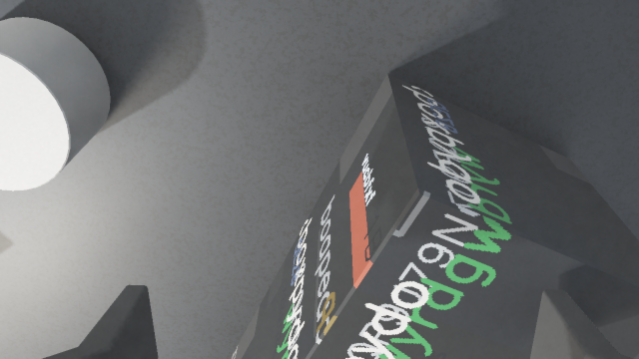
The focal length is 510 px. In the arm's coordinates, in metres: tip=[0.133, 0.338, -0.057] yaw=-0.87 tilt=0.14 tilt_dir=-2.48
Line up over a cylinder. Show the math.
Cylinder: at (45, 101)
Where the gripper would land: (342, 310)
Offset right in the picture ≈ -0.093 m
Offset up in the picture ≈ 0.040 m
Picture right, in the arm's axes = (cos(yaw), sin(yaw)) = (cos(-0.87), sin(-0.87)) = (0.645, -0.764)
Picture up, in the arm's axes = (-sin(yaw), cos(yaw)) = (0.764, 0.645)
Move = offset right * picture right + offset up * picture up = -0.093 * (0.645, -0.764) + 0.040 * (0.764, 0.645) = (-0.029, 0.097) m
Goal = tip + move = (0.133, 0.338) + (-0.029, 0.097) = (0.104, 0.435) m
Distance to move = sqrt((-0.029)^2 + 0.097^2) = 0.101 m
Lined up before the move (within 0.02 m)? 0.101 >= 0.02, so no
